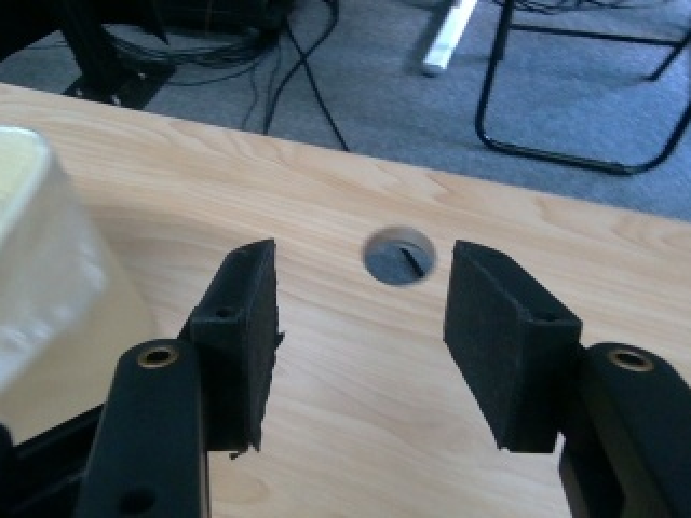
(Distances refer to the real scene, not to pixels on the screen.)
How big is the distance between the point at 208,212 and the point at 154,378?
0.995ft

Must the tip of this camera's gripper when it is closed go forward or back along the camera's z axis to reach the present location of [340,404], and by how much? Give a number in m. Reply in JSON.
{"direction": "forward", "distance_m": 0.153}

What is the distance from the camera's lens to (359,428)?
10.18 inches

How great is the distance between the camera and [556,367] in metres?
0.076

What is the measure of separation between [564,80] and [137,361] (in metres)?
1.566

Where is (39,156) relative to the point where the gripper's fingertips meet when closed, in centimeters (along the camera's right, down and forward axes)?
(-12.9, -4.9, 7.4)

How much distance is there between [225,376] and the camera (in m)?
0.074

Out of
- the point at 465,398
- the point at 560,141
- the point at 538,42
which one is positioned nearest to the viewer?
the point at 465,398

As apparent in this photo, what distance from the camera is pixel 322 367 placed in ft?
0.916

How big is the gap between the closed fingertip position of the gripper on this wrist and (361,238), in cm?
22.1

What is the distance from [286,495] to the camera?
0.789 ft

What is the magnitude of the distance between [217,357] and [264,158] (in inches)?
12.92

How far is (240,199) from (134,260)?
0.090 meters

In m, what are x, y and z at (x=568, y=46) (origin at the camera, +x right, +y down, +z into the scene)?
(0.685, -0.656, 1.481)

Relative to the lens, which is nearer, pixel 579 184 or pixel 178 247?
pixel 178 247

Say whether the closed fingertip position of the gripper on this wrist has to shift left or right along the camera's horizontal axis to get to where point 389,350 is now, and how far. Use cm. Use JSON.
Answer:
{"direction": "right", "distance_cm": 2.4}

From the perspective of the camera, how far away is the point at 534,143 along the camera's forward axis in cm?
125.1

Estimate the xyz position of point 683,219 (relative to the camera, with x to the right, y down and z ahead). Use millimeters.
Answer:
(755, -90, 1095)

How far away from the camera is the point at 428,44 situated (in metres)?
1.538

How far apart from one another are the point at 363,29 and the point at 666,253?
1525 mm

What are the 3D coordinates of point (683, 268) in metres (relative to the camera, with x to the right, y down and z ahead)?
(0.213, 0.006, 0.308)

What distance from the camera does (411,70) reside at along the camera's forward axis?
1465 mm

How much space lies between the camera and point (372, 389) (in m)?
0.271

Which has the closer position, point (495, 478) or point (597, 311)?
point (495, 478)

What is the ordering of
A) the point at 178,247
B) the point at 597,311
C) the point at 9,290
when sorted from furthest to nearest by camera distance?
1. the point at 178,247
2. the point at 597,311
3. the point at 9,290

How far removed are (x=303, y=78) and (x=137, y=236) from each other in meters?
1.261

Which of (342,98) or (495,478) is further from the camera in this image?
(342,98)
